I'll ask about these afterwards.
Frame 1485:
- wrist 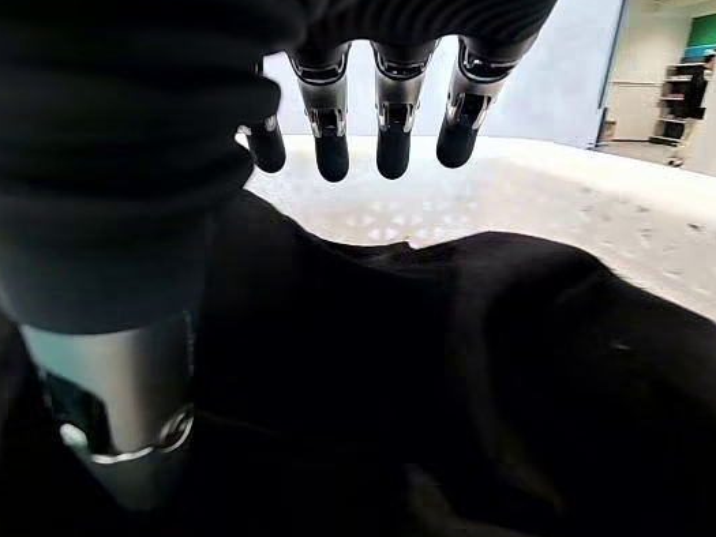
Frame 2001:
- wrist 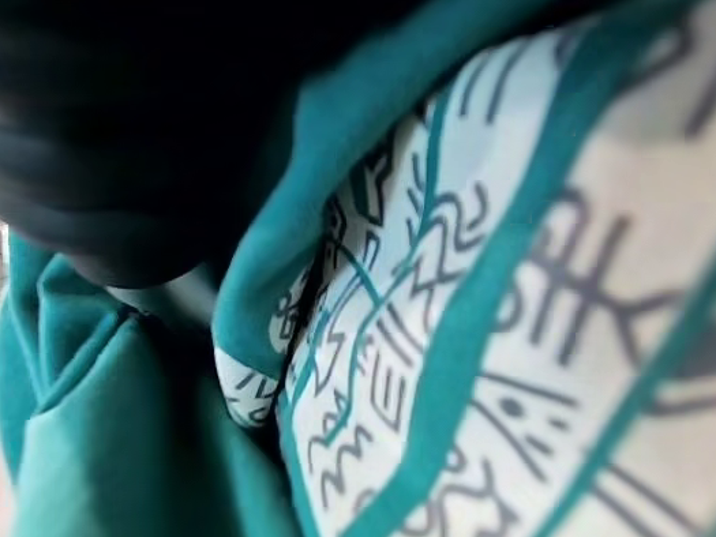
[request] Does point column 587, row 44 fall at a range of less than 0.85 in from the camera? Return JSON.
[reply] {"answer": false}
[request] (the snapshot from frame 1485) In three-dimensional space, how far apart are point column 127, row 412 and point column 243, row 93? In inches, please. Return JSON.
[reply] {"answer_in": 1.9}
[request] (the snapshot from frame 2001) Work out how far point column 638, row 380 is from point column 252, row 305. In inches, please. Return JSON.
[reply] {"answer_in": 2.1}
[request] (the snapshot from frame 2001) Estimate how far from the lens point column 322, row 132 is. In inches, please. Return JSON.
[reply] {"answer_in": 2.4}
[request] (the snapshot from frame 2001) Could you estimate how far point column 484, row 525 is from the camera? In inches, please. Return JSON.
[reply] {"answer_in": 1.9}
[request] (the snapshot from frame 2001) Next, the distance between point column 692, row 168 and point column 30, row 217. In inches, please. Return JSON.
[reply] {"answer_in": 3.4}
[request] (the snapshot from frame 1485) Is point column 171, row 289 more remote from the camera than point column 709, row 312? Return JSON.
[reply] {"answer": false}
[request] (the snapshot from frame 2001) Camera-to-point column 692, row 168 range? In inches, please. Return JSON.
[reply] {"answer_in": 1.4}
